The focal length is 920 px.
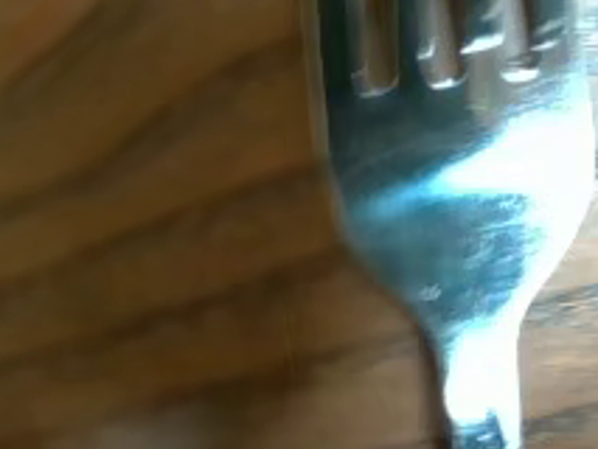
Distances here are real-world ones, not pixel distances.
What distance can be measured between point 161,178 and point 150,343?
0.057 feet

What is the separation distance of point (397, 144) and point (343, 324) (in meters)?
0.019

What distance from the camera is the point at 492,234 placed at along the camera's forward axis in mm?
89

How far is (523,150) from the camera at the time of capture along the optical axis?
0.285 feet

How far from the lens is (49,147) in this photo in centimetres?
9.1

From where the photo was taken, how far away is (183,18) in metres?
0.087

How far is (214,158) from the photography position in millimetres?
90

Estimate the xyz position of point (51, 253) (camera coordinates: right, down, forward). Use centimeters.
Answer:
(-2.5, 0.3, 9.3)

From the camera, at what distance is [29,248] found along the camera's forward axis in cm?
9.3

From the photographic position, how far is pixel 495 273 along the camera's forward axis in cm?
9.0

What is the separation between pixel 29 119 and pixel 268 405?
0.038 metres

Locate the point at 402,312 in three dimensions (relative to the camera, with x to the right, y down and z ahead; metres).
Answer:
(0.010, 0.009, 0.092)

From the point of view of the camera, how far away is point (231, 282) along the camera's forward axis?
0.092m

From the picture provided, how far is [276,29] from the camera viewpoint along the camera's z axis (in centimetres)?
8.7

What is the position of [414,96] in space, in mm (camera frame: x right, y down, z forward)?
(11, -12, 86)

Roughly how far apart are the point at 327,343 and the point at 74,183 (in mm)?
30

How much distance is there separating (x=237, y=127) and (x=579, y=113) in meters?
0.033
